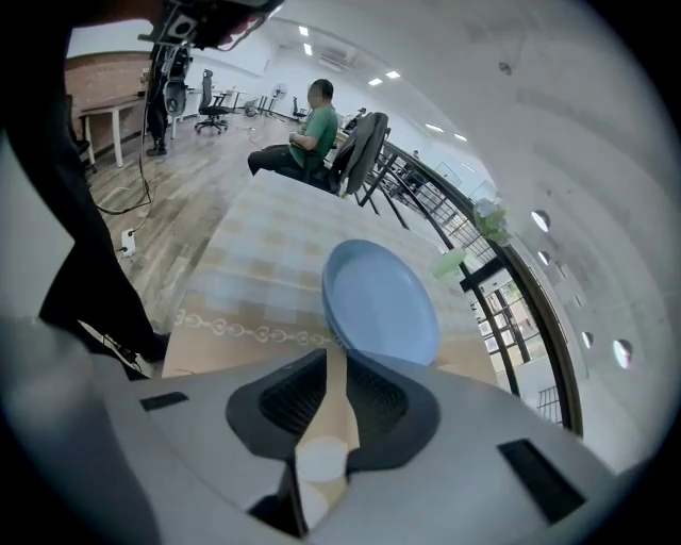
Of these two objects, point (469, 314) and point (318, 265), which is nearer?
point (318, 265)

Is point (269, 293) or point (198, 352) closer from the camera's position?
point (198, 352)

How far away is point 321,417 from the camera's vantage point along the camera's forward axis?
0.14 meters

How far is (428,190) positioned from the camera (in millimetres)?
3609

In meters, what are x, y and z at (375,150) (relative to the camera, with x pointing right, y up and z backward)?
(0.277, 0.932, -1.050)

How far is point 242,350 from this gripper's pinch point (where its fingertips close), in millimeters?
115

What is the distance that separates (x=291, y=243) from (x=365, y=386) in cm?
25.0

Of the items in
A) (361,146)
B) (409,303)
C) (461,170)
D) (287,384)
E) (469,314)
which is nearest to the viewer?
(287,384)

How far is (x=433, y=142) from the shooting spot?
3779 millimetres

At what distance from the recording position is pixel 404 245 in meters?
0.52

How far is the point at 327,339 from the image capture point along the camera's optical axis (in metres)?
0.21

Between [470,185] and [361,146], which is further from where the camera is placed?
[470,185]

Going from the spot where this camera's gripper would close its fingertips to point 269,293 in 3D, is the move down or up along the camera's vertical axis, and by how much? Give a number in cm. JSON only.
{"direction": "up", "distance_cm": 2.4}

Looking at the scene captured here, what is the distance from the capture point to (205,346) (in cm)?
13.4

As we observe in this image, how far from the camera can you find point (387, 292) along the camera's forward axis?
31.3 centimetres

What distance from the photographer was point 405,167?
3.38 meters

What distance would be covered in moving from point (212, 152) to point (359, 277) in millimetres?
2745

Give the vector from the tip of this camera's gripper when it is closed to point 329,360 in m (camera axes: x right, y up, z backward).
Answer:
(-0.006, -0.062, -0.086)

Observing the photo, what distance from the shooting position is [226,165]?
1528 millimetres

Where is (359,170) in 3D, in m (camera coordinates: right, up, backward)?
(0.158, 0.795, -1.140)

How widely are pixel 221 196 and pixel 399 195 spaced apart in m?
3.71

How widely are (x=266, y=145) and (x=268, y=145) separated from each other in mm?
47

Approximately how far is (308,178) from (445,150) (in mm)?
5310

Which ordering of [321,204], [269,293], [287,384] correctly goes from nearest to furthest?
[287,384] → [269,293] → [321,204]

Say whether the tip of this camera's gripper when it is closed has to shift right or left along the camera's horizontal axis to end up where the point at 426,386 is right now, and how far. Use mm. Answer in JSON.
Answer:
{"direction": "right", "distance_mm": 45}

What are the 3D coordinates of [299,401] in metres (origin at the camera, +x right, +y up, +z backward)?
(-0.023, -0.076, -0.077)

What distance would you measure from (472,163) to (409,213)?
3010 millimetres
